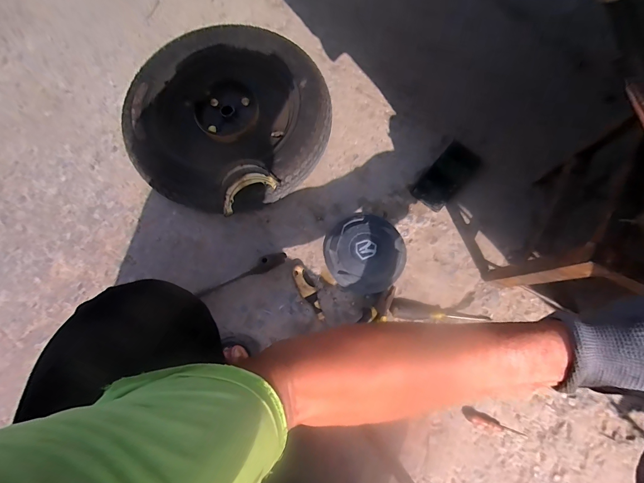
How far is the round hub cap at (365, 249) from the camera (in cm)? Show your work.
Edges: (323, 253), (406, 253)
True size: about 17.1 cm
Apparent size = 406 - 323 = 83 px
Focal length: about 310 px
Distance = focal length * true size / apparent size = 310 * 17.1 / 83 = 63.9 cm
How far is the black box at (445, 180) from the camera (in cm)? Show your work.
Edges: (472, 151), (422, 203)
True size: about 15.9 cm
Apparent size = sqrt((472 - 422)^2 + (203 - 151)^2) = 72 px
Distance = focal length * true size / apparent size = 310 * 15.9 / 72 = 68.5 cm
